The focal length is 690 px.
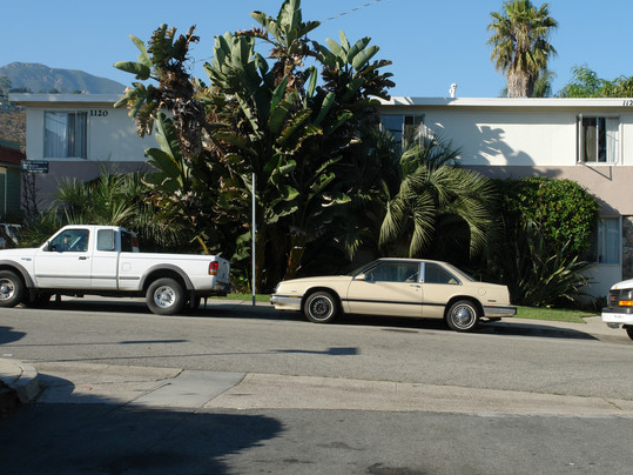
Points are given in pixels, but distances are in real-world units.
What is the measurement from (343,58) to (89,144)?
31.3 ft

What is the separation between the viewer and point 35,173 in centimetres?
2332

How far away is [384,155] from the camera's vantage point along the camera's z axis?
64.0ft

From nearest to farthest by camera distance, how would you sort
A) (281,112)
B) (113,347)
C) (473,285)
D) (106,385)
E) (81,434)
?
(81,434)
(106,385)
(113,347)
(473,285)
(281,112)

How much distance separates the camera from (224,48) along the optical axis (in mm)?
17942

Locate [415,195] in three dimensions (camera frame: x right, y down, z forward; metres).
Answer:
(2.66, -1.12, 18.59)

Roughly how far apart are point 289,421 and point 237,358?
3.47 metres

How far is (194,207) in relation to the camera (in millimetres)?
19137

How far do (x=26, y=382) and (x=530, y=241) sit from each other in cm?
1566

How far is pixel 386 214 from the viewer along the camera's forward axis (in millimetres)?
18700

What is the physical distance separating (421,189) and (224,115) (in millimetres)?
5649

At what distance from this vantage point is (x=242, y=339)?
39.0ft

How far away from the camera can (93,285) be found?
14.6m

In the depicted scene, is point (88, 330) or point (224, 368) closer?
point (224, 368)

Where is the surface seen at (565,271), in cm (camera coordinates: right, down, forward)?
(720, 97, 1986)

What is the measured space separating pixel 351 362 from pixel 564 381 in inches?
120

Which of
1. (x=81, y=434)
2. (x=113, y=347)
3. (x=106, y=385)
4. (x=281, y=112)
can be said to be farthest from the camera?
(x=281, y=112)

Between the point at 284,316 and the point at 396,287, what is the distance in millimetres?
2790

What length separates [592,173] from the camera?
22286 mm

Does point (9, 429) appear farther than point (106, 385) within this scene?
No

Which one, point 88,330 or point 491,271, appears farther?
point 491,271

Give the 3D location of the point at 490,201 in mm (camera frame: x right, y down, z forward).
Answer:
(5065, -1044, 20048)

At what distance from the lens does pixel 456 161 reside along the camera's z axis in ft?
68.3
